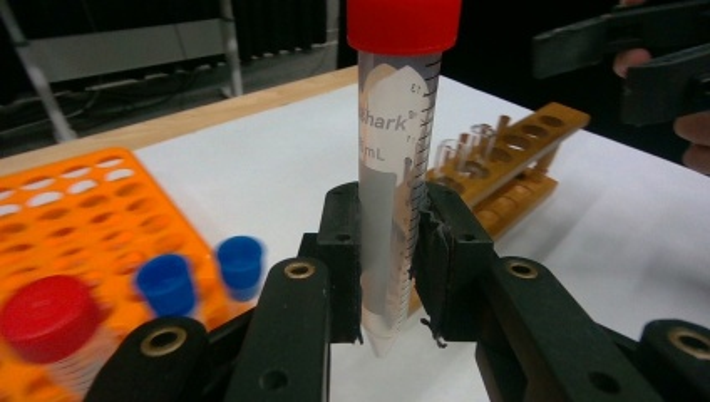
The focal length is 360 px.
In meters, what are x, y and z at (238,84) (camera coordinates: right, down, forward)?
(-0.575, -0.579, 1.791)

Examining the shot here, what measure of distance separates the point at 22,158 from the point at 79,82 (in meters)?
1.763

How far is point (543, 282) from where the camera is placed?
0.066 m

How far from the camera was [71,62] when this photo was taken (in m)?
1.360

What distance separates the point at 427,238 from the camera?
0.084 meters

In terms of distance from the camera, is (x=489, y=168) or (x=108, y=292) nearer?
(x=108, y=292)

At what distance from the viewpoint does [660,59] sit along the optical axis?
0.138 m

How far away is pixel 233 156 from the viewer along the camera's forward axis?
1.239 ft

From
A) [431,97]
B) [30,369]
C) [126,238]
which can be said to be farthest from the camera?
[126,238]

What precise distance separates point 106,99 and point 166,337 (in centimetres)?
213.5

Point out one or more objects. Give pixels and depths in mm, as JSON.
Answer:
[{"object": "orange rack", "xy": [74, 208], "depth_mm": 232}]

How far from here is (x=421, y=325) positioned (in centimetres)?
24.0

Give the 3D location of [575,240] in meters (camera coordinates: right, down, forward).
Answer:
(0.193, 0.034, 0.317)

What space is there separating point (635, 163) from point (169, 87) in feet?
6.763

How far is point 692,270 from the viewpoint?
29.9 cm

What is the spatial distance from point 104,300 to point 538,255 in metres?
0.301

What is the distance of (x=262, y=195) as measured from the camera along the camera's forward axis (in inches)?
13.10

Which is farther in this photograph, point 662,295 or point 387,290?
point 662,295
